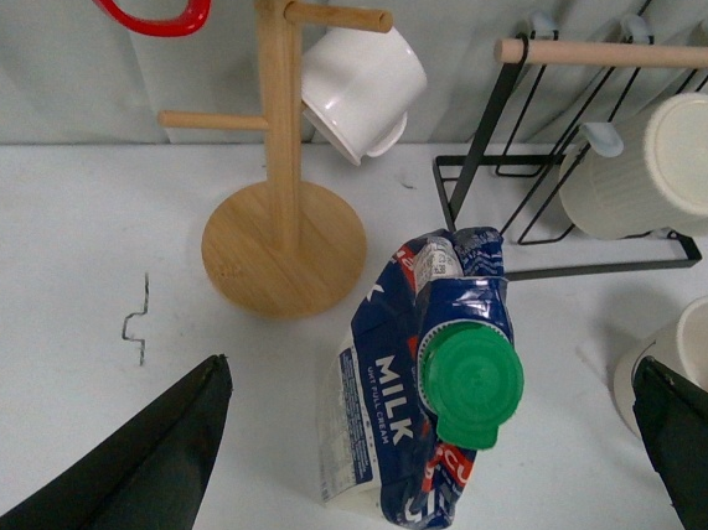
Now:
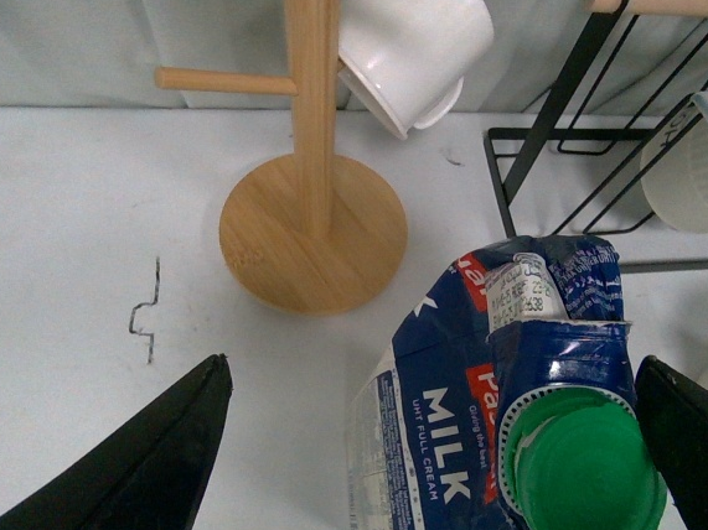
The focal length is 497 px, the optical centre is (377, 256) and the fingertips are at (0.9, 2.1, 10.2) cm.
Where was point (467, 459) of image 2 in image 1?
[410, 409]
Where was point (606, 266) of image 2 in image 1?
[492, 244]
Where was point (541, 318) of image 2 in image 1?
[443, 277]
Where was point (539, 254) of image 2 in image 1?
[447, 238]
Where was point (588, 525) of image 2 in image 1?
[471, 404]
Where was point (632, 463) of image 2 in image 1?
[499, 363]
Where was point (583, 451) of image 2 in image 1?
[466, 357]
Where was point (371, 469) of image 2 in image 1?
[336, 433]
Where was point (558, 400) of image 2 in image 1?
[454, 329]
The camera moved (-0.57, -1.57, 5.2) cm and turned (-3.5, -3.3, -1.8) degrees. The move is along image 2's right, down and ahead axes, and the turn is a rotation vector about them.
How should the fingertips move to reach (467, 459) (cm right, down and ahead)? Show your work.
Match in image 1: (410, 409)
Lens distortion: small
Corrected for the turn = (410, 409) rotated by (3.5, 3.3, 1.8) degrees = (434, 378)
Shift in y = 378 - 459 = -81 px
Pixels from centre = 378 - 256 = 122 px
Depth = (focal length * move down - pixels from centre * move ahead) / shift = (497 * (-1.57) - 122 * 5.2) / (-81) = (-780.29 - 634.4) / (-81) = -1414.69 / (-81) = 17.5 cm
Right of the camera = (x - centre x) * depth / focal length = (467 - 377) * 17.5 / 497 = 3.2 cm
Down from the camera = (y - centre y) * depth / focal length = (459 - 256) * 17.5 / 497 = 7.1 cm
Offset = (right, down, depth) - fingertips = (3.2, 7.1, 17.5) - (0.9, 2.1, 10.2) = (2.3, 5.0, 7.3) cm
Would the fingertips close on that exact spot? no
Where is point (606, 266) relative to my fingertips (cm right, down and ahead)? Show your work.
Match in image 1: (492, 244)
Lens distortion: small
Corrected for the turn = (492, 244) rotated by (3.5, 3.3, 1.8) degrees = (524, 217)
Shift in x = 524 - 606 = -82 px
Pixels from centre = 524 - 377 = 147 px
Depth = (focal length * move right - pixels from centre * move ahead) / shift = (497 * (-0.57) - 147 * 5.2) / (-82) = (-283.29 - 764.4) / (-82) = -1047.69 / (-82) = 12.8 cm
Right of the camera = (x - centre x) * depth / focal length = (606 - 377) * 12.8 / 497 = 5.9 cm
Down from the camera = (y - centre y) * depth / focal length = (266 - 256) * 12.8 / 497 = 0.3 cm
Offset = (right, down, depth) - fingertips = (5.9, 0.3, 12.8) - (0.9, 2.1, 10.2) = (5.0, -1.8, 2.6) cm
Would the fingertips close on that exact spot? no
